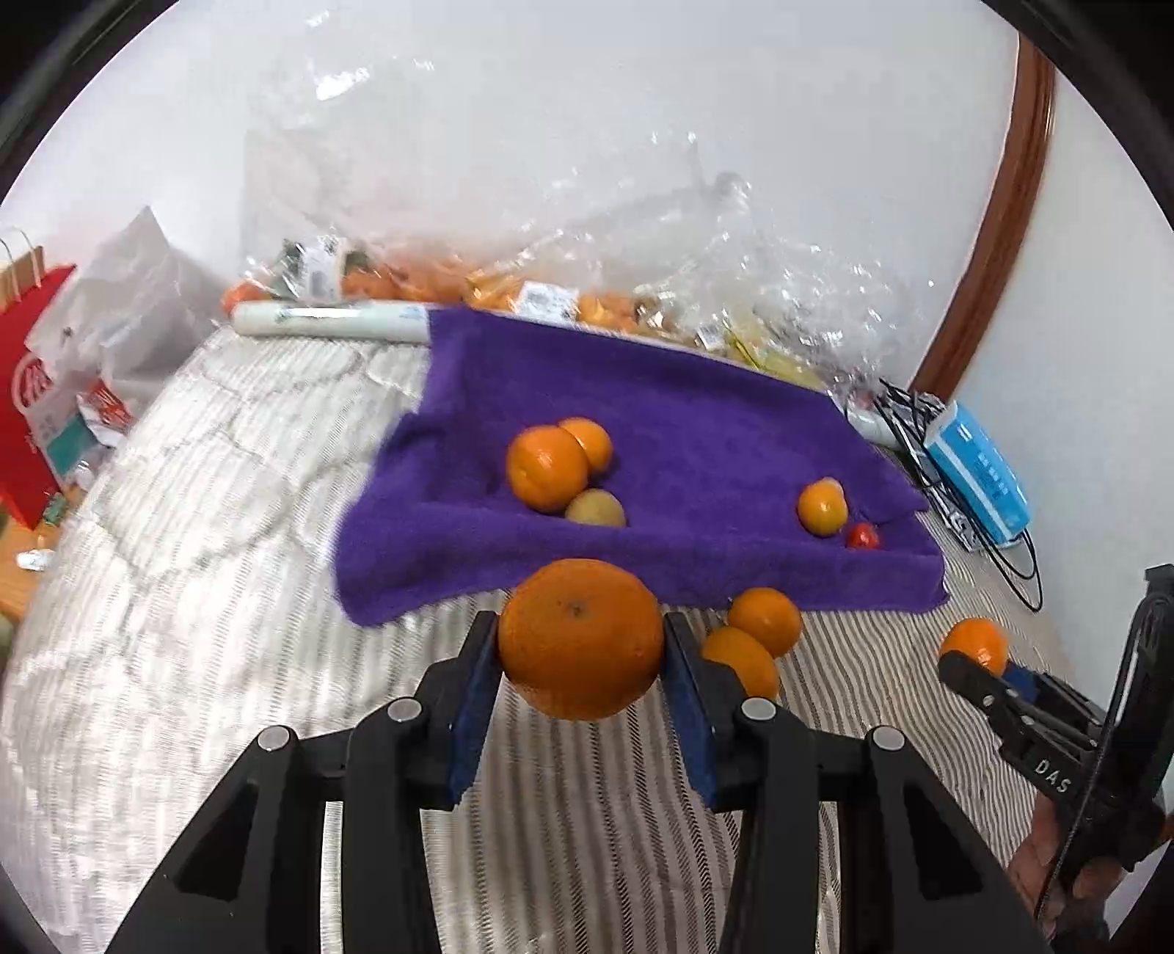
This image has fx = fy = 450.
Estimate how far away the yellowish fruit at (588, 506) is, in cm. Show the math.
Real size ≈ 2.6 cm
Endpoints: (568, 505), (623, 509)
Size in the image = sqrt((623 - 568)^2 + (509 - 505)^2) = 55 px
Depth = focal length * real size / size in the image = 450 * 2.6 / 55 = 21.3 cm
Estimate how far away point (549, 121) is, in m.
0.312
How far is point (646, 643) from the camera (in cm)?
10.3
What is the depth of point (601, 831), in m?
0.129
